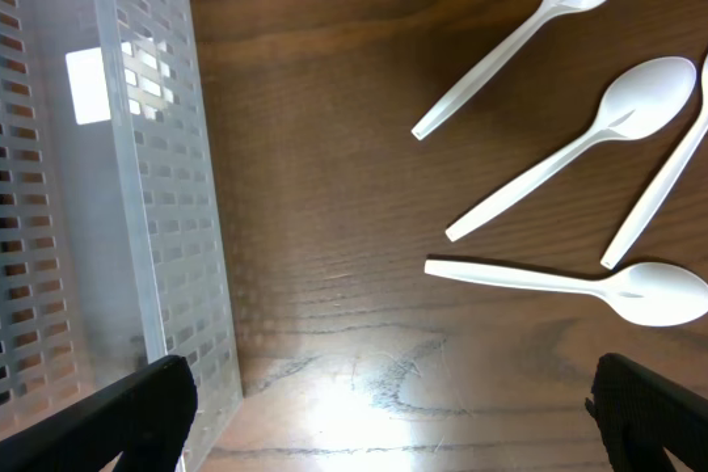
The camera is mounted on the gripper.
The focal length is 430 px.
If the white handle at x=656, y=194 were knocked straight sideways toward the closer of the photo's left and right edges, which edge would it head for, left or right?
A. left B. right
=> B
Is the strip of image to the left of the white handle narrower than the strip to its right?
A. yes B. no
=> B
